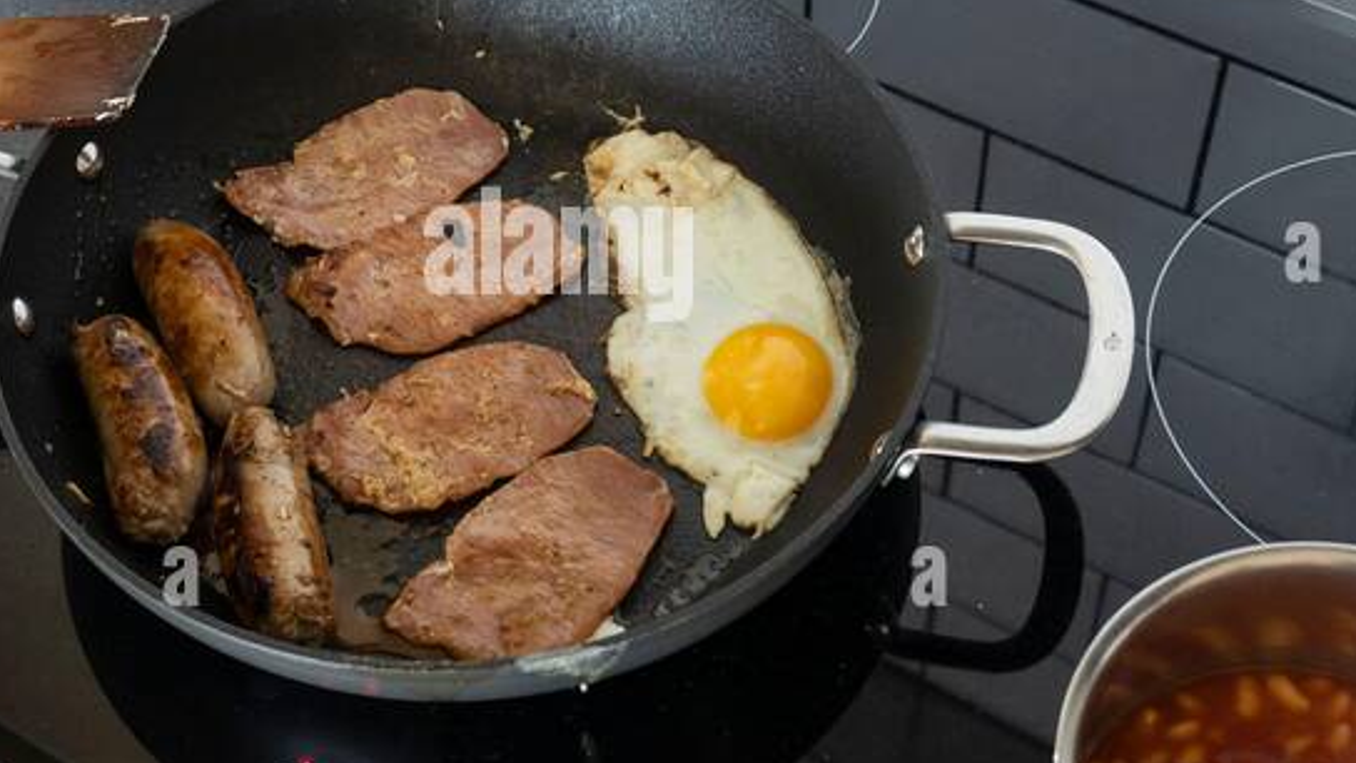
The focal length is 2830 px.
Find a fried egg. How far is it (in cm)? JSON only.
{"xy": [719, 322], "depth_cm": 90.0}
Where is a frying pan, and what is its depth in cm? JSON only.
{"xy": [549, 98], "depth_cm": 96.4}
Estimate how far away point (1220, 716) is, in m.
0.76
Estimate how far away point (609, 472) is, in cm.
85.8
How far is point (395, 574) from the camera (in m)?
0.85
